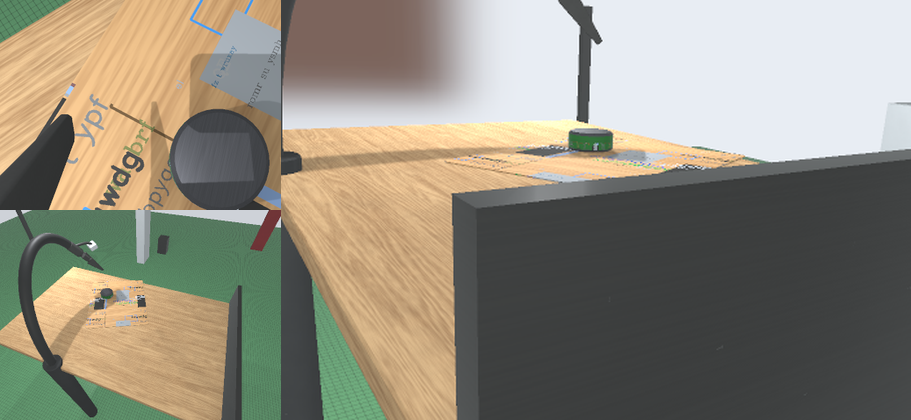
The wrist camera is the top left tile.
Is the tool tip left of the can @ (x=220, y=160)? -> yes
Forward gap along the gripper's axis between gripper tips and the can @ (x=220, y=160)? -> ~123 mm
